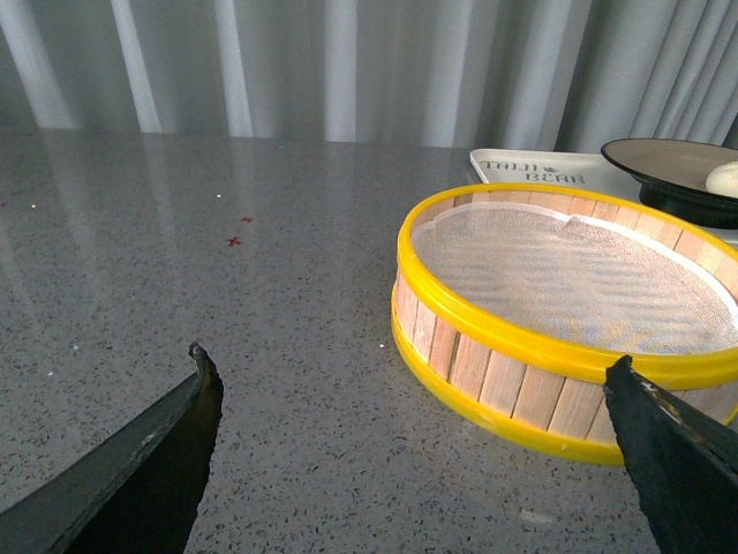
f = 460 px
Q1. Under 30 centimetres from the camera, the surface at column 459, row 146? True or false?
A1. false

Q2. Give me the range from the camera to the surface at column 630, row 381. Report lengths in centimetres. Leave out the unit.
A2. 9.1

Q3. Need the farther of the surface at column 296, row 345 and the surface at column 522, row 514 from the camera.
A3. surface at column 296, row 345

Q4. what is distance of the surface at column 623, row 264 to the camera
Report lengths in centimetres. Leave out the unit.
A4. 34.6

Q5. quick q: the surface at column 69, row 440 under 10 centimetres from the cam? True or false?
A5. false

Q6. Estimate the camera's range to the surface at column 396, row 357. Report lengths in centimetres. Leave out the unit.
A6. 29.1

